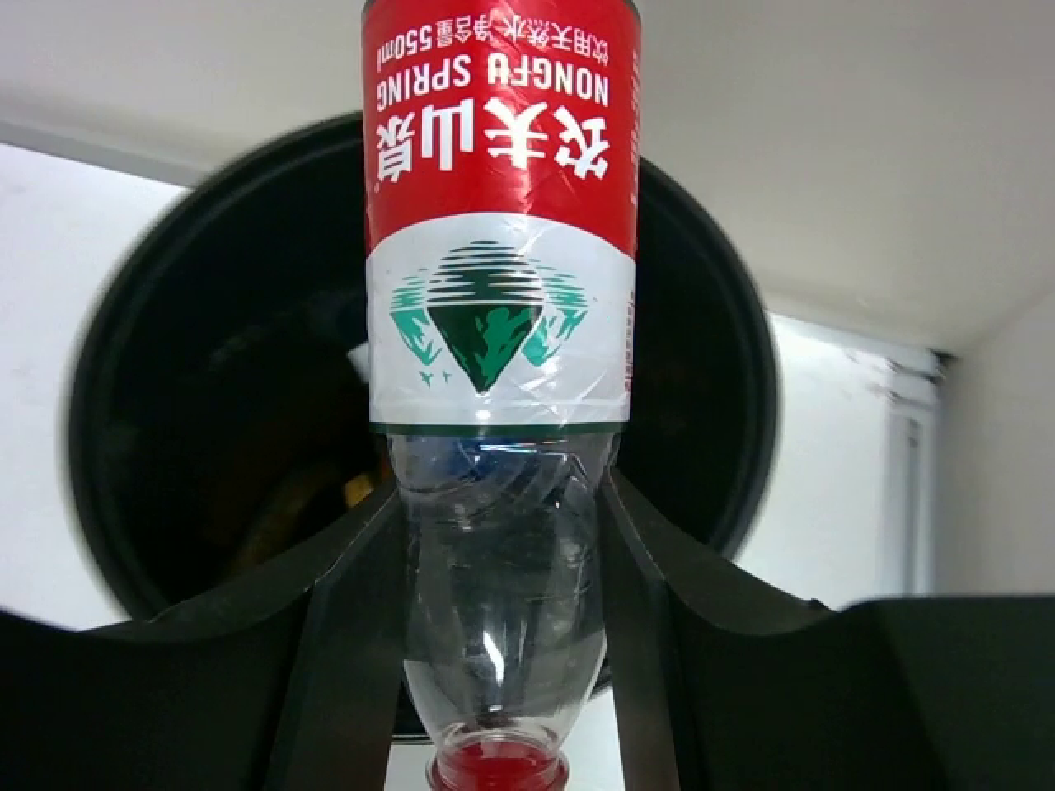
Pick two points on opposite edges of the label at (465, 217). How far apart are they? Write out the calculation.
Physical size ≈ 5.4 cm
Opposite edges: (368, 217), (635, 217)
Size in the image = 635 - 368 = 267 px
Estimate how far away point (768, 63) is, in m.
0.383
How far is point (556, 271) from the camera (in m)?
0.121
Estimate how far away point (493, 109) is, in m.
0.117
